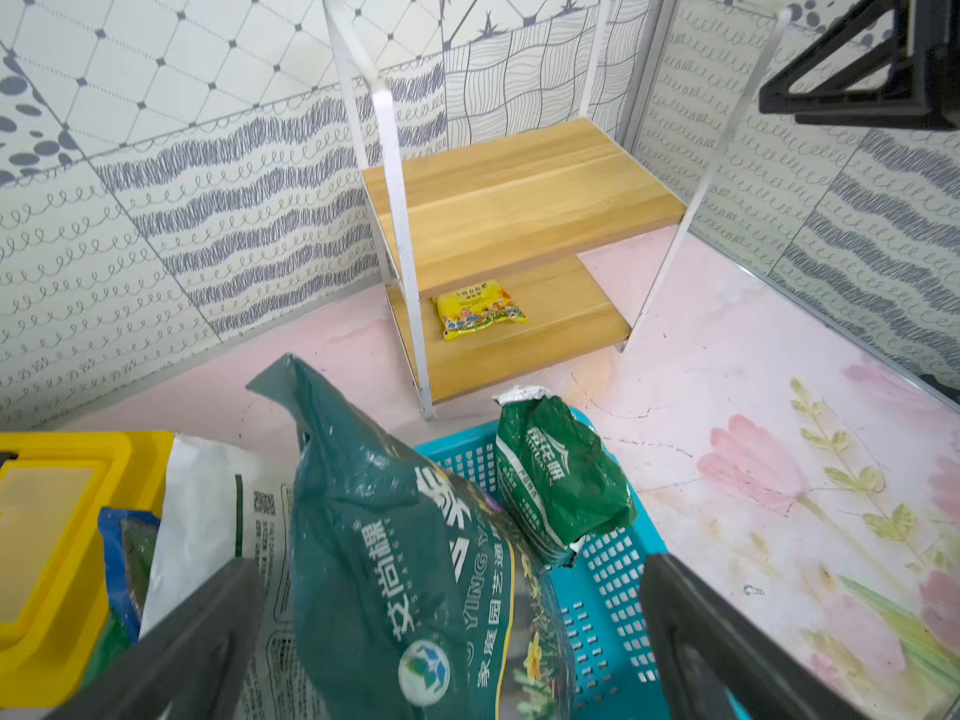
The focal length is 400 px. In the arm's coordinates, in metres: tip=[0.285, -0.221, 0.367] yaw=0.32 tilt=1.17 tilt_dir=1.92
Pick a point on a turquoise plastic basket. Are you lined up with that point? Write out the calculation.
Turquoise plastic basket: pixel (605, 599)
Going straight down, the gripper lands at: (480, 677)
Gap right in the picture ~ 0.121 m
Gap up in the picture ~ 0.055 m
Picture right, in the arm's axes = (cos(yaw), sin(yaw)) = (cos(0.32), sin(0.32)) = (0.949, 0.315)
Picture up, in the arm's axes = (-sin(yaw), cos(yaw)) = (-0.315, 0.949)
Move = gap right * picture right + gap up * picture up = 0.121 * (0.949, 0.315) + 0.055 * (-0.315, 0.949) = (0.098, 0.090) m
Target = tip + move = (0.285, -0.221) + (0.098, 0.090) = (0.383, -0.131) m
Length of the move = sqrt(0.098**2 + 0.090**2) = 0.133 m
Lined up (within 0.02 m)? 0.133 >= 0.02, so no
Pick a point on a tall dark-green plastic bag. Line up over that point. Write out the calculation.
Tall dark-green plastic bag: pixel (381, 499)
Going straight down, the gripper lands at: (480, 677)
Gap right in the picture ~ -0.032 m
Gap up in the picture ~ 0.039 m
Picture right, in the arm's axes = (cos(yaw), sin(yaw)) = (cos(0.32), sin(0.32)) = (0.949, 0.315)
Picture up, in the arm's axes = (-sin(yaw), cos(yaw)) = (-0.315, 0.949)
Move = gap right * picture right + gap up * picture up = -0.032 * (0.949, 0.315) + 0.039 * (-0.315, 0.949) = (-0.043, 0.027) m
Target = tip + move = (0.285, -0.221) + (-0.043, 0.027) = (0.242, -0.194) m
Length of the move = sqrt((-0.043)**2 + 0.027**2) = 0.051 m
Lined up already (within 0.02 m)? 0.051 >= 0.02, so no
